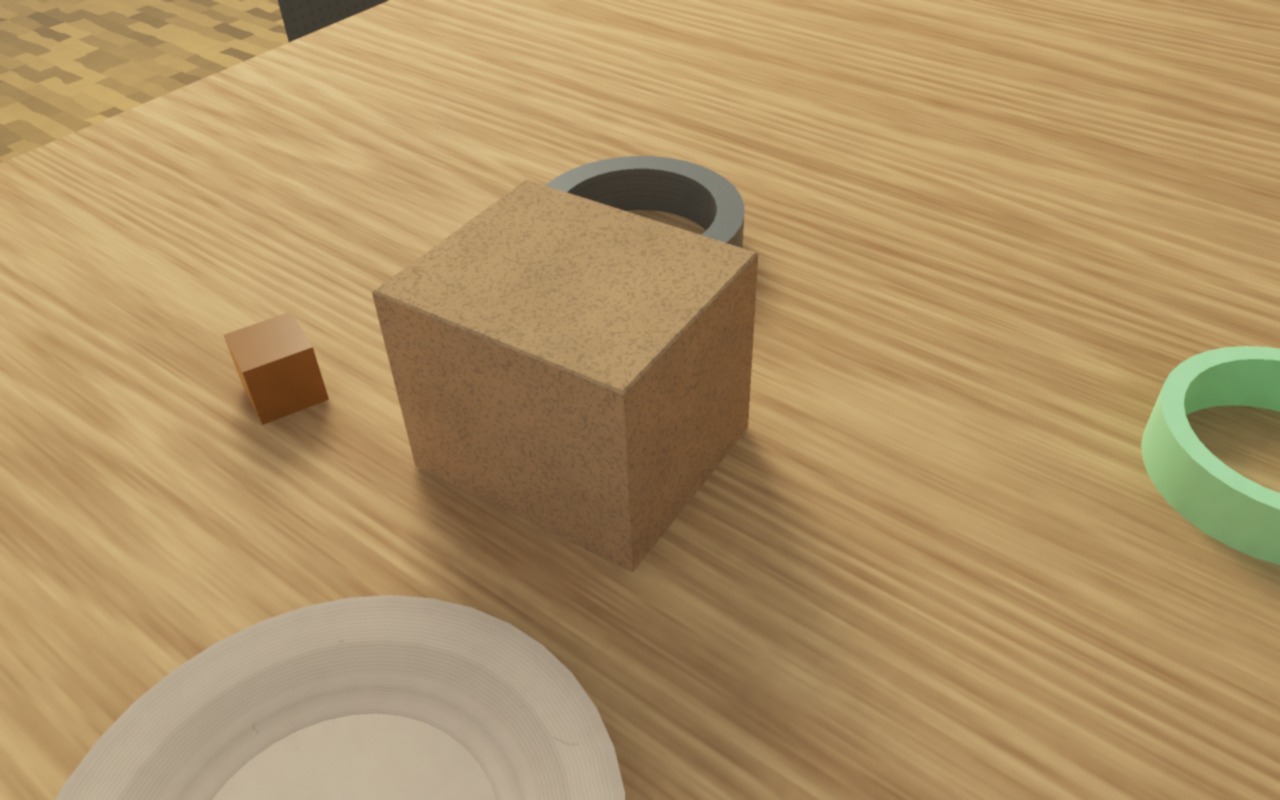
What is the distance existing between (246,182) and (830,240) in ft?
1.043

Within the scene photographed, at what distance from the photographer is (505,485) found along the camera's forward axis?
1.191 ft

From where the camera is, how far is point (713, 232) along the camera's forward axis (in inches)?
18.32

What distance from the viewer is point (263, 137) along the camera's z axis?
59.8cm

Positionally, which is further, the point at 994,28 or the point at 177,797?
the point at 994,28

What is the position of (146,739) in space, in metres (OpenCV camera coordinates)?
(-0.142, 0.098, 0.294)

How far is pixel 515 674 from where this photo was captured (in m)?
0.307

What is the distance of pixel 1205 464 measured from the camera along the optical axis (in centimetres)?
34.9

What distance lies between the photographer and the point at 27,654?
0.334 m

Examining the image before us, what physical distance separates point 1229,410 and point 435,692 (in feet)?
1.055

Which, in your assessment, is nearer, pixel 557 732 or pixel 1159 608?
pixel 557 732

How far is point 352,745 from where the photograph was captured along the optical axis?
0.990 feet

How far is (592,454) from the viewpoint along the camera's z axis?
322mm

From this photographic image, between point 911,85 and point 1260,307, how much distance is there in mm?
255

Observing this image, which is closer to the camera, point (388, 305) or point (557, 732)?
point (557, 732)

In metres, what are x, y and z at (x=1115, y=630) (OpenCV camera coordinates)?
(0.153, 0.074, 0.329)

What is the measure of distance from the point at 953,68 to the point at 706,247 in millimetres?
374
